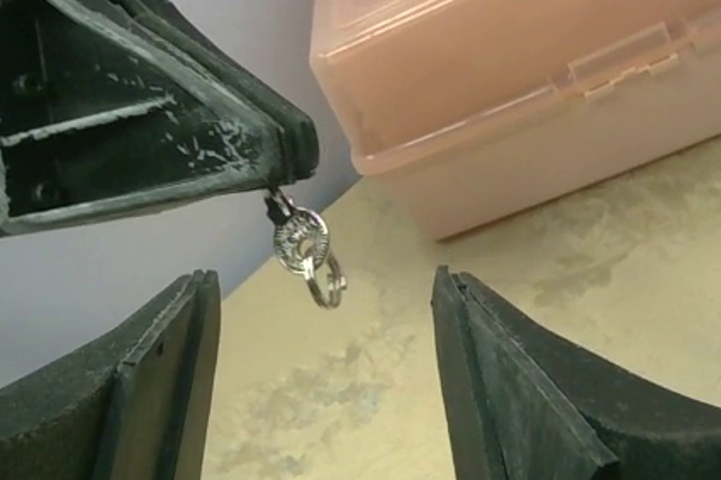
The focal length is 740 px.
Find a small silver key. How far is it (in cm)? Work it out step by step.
Pixel: (297, 236)
Endpoints: (286, 195), (324, 308)
Apparent size = sqrt((324 - 286)**2 + (308 - 195)**2) = 119 px
Real size ~ 2.7 cm
Distance = focal length * real size / apparent size = 740 * 2.7 / 119 = 16.8 cm
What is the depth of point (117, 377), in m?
0.084
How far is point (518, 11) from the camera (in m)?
0.506
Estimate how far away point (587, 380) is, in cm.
8.1
